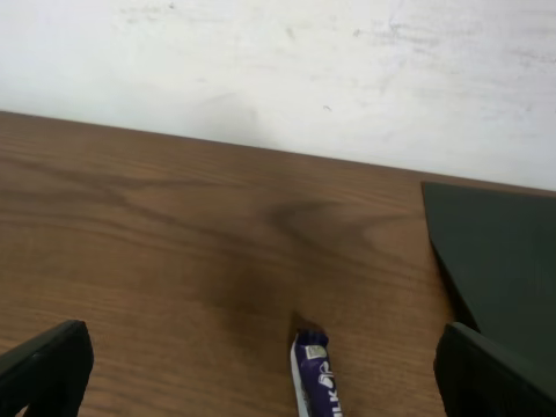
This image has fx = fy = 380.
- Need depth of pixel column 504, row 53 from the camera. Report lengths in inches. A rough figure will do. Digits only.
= 15
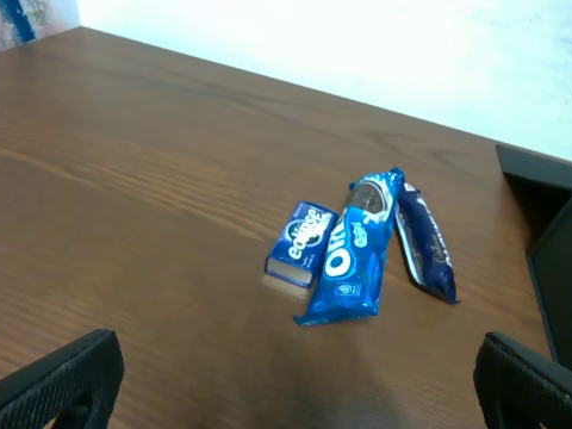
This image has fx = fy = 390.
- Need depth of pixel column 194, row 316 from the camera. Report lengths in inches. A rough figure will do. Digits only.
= 11
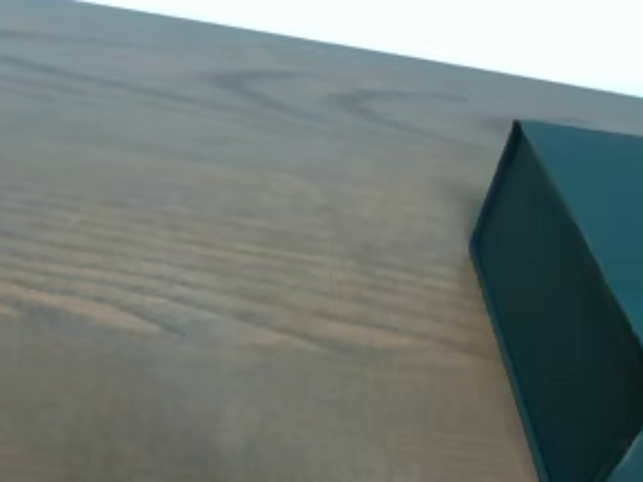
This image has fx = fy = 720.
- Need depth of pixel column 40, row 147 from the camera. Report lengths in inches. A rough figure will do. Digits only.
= 16
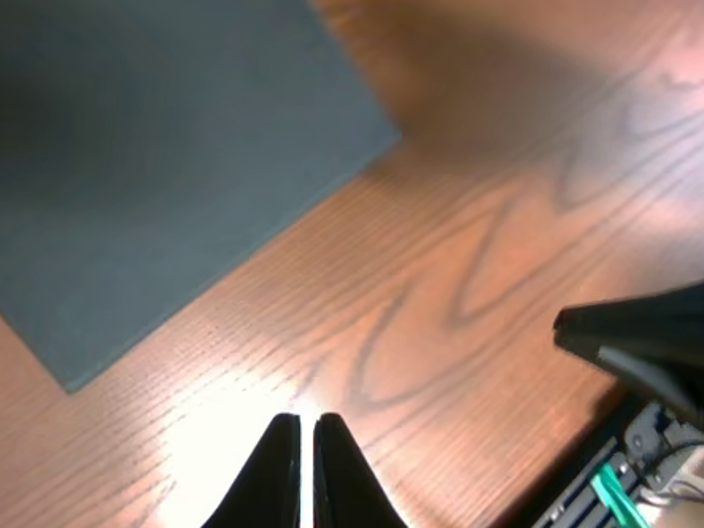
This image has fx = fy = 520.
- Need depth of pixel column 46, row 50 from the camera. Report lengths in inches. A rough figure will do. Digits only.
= 8
